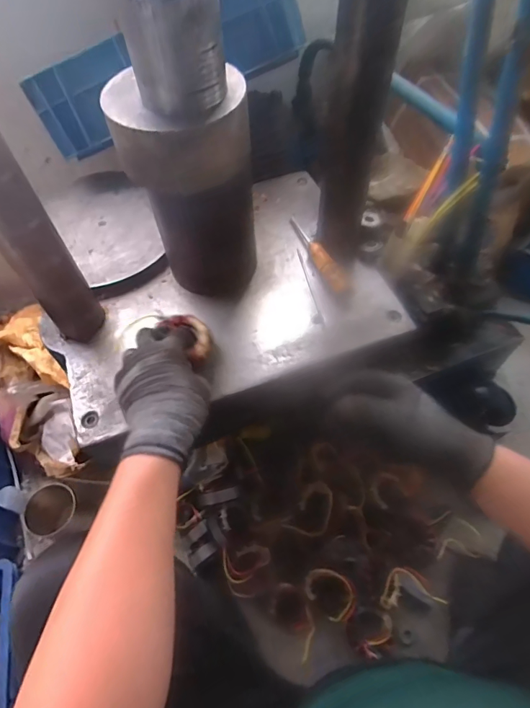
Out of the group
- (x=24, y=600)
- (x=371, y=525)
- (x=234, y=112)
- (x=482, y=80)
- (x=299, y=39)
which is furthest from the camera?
(x=371, y=525)

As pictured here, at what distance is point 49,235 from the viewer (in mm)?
454

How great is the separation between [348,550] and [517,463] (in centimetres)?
45.4

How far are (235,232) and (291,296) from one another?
122 millimetres

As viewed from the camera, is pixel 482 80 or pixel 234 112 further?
pixel 482 80

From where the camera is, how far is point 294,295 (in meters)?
0.609

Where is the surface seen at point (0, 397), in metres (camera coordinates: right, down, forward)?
(-0.538, 0.089, 0.847)

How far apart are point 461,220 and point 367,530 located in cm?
55.3

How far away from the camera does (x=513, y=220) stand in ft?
3.317

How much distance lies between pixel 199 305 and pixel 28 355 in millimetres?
333

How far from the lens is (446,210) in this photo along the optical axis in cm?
62.3

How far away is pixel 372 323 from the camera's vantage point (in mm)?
579

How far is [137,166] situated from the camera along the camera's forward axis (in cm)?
43.6

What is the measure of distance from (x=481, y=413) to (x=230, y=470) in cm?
48.0

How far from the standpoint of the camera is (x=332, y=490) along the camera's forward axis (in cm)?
74.5

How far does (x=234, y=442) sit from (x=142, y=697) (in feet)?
1.740

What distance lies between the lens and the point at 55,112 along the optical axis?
62.4cm

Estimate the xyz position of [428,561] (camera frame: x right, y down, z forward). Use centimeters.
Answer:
(29.4, 37.3, 75.1)

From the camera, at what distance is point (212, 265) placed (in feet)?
1.883

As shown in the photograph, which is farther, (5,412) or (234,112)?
(5,412)

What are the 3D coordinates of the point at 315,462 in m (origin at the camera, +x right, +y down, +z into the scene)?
(0.093, 0.199, 0.764)

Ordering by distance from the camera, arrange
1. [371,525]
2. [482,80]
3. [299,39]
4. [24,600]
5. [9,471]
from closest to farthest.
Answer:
[24,600]
[482,80]
[299,39]
[371,525]
[9,471]
